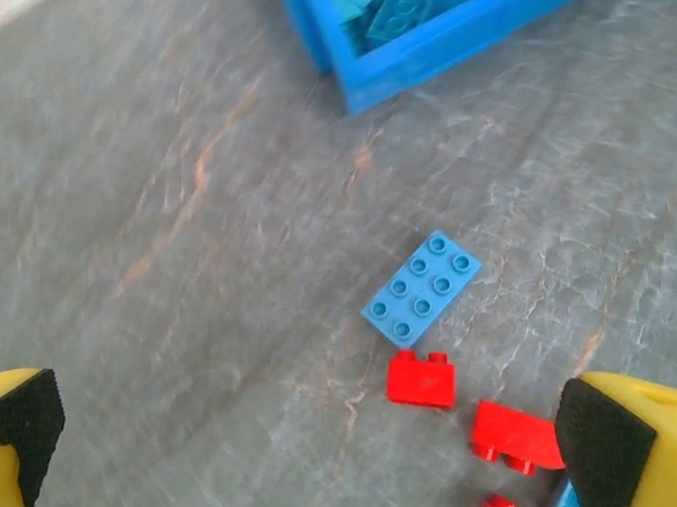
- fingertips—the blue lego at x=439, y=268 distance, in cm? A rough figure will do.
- 20 cm
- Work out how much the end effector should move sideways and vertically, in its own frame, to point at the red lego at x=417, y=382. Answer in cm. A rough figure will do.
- right 5 cm and down 11 cm
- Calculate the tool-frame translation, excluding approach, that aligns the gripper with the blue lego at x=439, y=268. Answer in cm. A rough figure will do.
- right 7 cm and down 8 cm
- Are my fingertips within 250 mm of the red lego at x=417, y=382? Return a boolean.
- true
